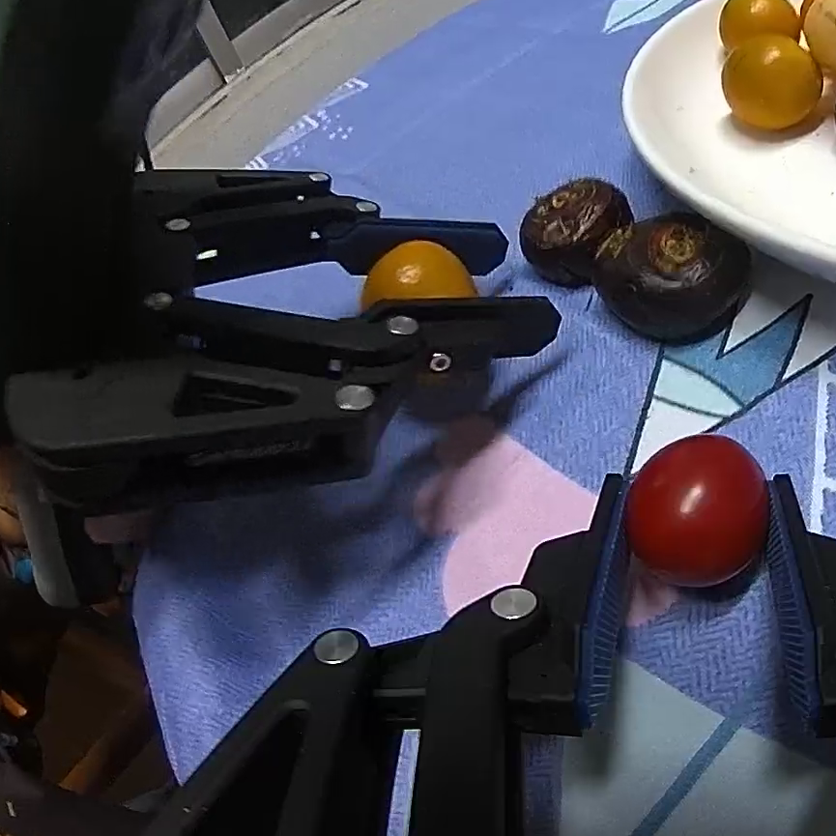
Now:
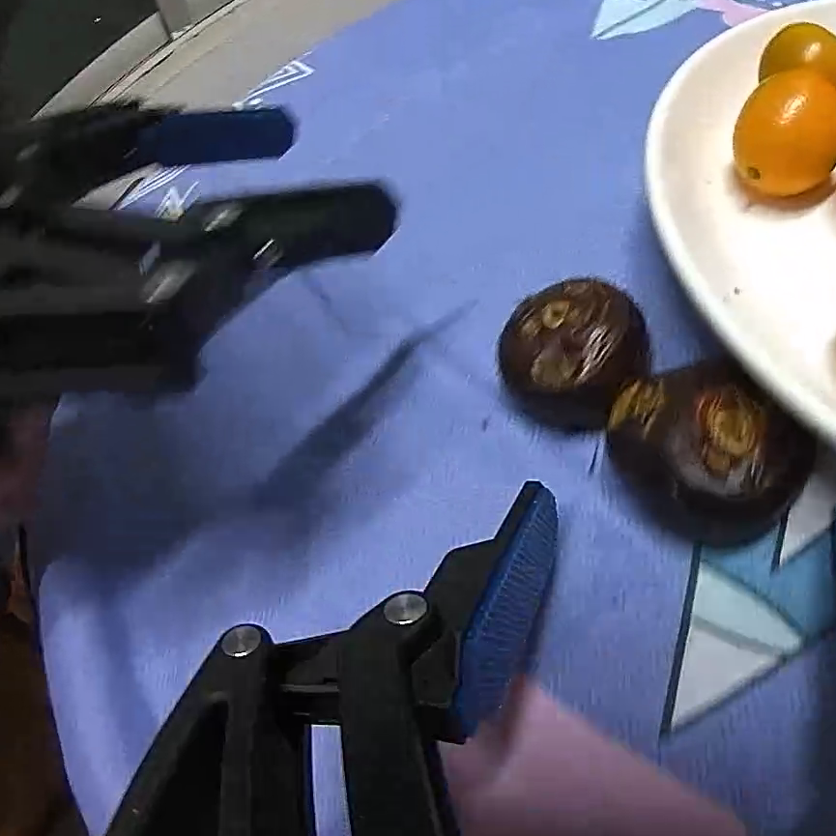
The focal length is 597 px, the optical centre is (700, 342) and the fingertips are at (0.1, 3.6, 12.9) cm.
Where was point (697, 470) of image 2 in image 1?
[652, 275]
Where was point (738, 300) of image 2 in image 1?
[696, 175]
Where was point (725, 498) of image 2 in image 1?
[671, 290]
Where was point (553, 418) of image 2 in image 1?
[562, 277]
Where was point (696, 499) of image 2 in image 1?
[649, 294]
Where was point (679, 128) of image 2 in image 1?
[654, 69]
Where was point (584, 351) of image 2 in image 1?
[578, 218]
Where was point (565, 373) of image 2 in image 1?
[565, 233]
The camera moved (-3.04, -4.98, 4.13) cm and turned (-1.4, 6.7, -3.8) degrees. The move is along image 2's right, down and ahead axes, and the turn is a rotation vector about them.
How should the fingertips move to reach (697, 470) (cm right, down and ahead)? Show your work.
In image 1: (652, 275)
Lens distortion: small
With the camera's turn undone = (652, 275) rotated by (1.4, -6.7, 3.8) degrees = (586, 254)
Disparity in y = 254 - 470 = -216 px
Pixels from centre = 254 - 342 = -88 px
Depth = (focal length × move down - pixels from centre × move ahead) / disparity = (597 × (-4.98) - (-88) × 4.13) / (-216) = (-2973.06 - (-363.44)) / (-216) = -2609.62 / (-216) = 12.1 cm
Right of the camera = (x - centre x) × depth / focal length = (697 - 700) × 12.1 / 597 = -0.1 cm
Down from the camera = (y - centre y) × depth / focal length = (470 - 342) × 12.1 / 597 = 2.6 cm
Offset = (right, down, depth) - fingertips = (-0.1, 2.6, 12.1) - (0.1, 3.6, 12.9) = (-0.2, -1.0, -0.8) cm
If I closed now, would that point be between the fingertips? maybe
